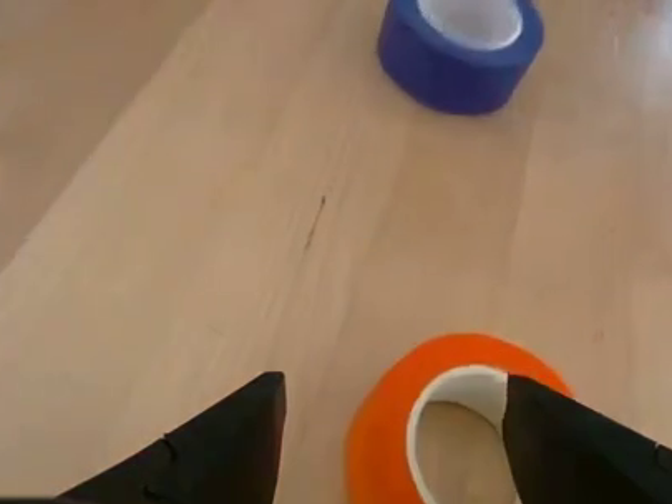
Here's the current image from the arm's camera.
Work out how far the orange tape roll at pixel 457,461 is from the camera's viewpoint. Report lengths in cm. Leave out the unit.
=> 15.0
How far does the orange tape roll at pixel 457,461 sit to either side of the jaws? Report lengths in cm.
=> right by 2.2
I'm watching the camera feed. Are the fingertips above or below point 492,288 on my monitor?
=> below
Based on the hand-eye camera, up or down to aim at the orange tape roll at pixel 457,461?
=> down
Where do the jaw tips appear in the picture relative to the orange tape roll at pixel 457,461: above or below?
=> above
